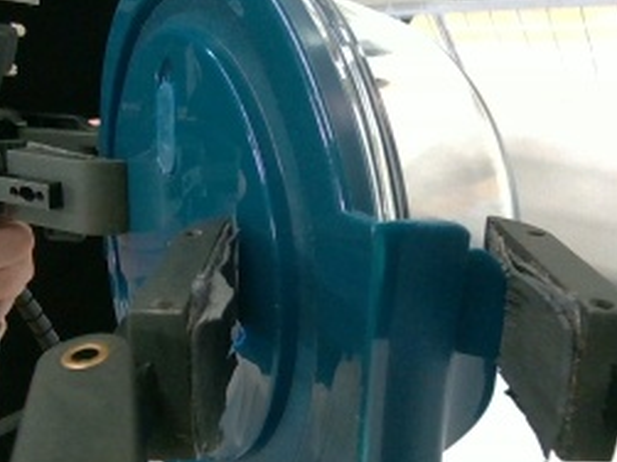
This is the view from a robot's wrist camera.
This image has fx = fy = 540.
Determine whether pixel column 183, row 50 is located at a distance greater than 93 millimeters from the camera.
Yes

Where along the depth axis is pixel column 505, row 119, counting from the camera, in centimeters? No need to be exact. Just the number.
42

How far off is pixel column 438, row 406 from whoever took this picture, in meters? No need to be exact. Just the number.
0.08

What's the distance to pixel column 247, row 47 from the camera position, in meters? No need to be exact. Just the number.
0.09

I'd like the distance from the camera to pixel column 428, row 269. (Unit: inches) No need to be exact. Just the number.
3

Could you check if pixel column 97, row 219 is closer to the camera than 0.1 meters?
No

